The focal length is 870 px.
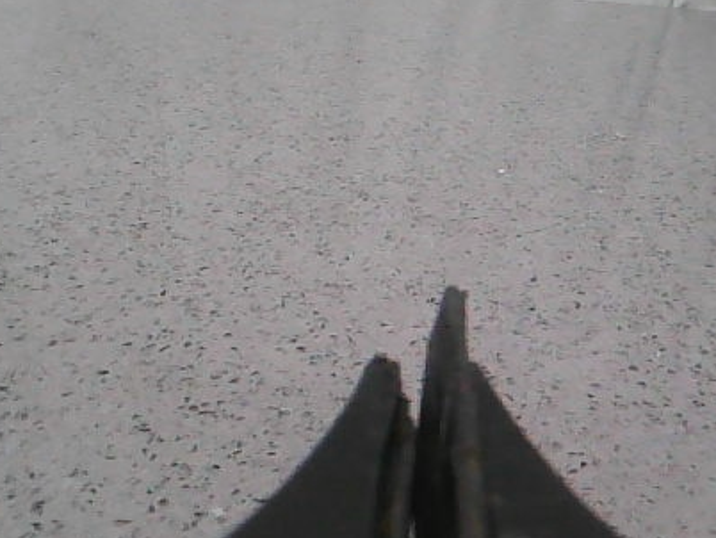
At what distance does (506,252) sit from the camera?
0.321 m

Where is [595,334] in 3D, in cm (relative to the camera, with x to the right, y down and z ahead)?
(7.6, 2.1, 27.5)

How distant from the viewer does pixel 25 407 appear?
0.775ft

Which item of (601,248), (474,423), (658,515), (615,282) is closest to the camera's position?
(474,423)

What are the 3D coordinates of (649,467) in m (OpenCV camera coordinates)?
(0.075, 0.051, 0.223)

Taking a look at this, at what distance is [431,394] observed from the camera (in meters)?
0.121

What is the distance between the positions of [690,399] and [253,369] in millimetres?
126

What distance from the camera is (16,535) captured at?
199 millimetres

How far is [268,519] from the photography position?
0.079 meters

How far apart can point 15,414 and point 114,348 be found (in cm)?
3.4

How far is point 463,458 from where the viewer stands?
91 mm

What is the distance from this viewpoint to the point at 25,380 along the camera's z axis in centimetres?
24.5

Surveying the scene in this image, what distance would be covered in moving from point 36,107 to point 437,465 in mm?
366

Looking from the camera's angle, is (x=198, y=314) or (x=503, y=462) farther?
(x=198, y=314)

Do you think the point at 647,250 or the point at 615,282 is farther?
the point at 647,250

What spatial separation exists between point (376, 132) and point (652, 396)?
8.48 inches

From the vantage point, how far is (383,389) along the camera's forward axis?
0.372ft

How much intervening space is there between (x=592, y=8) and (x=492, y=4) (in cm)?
8.7

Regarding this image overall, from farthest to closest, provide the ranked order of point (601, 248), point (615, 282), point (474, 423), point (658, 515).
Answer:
point (601, 248) → point (615, 282) → point (658, 515) → point (474, 423)

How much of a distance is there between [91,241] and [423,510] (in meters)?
0.230

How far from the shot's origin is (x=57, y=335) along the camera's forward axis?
0.264 m

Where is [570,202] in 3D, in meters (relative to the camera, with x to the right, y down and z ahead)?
(0.090, -0.028, 0.362)

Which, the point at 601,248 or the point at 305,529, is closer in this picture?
the point at 305,529
